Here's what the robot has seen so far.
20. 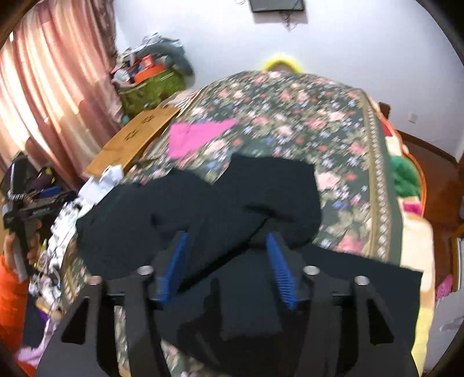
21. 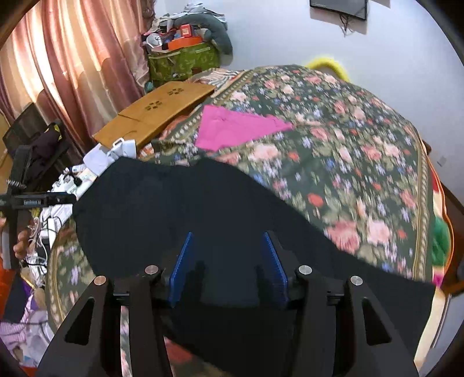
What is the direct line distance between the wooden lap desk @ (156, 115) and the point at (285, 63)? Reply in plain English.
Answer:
Around 117.2 centimeters, point to point.
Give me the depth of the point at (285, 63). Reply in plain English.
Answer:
It's 111.6 centimeters away.
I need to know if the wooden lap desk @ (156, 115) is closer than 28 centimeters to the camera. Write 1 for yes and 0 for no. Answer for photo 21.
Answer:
0
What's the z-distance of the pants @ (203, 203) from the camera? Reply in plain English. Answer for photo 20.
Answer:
The depth is 27.0 centimeters.
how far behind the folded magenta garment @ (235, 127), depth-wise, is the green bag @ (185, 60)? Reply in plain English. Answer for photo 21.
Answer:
Roughly 66.8 centimeters farther from the camera.
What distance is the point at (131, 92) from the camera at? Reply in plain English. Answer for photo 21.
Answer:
It's about 126.5 centimeters away.
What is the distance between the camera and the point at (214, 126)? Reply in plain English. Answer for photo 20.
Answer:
Roughly 58.7 centimeters.
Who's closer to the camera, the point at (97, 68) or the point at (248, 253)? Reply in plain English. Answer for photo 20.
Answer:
The point at (248, 253) sits closer.
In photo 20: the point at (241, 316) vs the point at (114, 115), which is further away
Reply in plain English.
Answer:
Farther: the point at (114, 115)
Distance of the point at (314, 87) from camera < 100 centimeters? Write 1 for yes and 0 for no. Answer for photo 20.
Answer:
1
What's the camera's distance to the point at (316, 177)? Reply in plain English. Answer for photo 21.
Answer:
Its depth is about 28.2 centimeters.
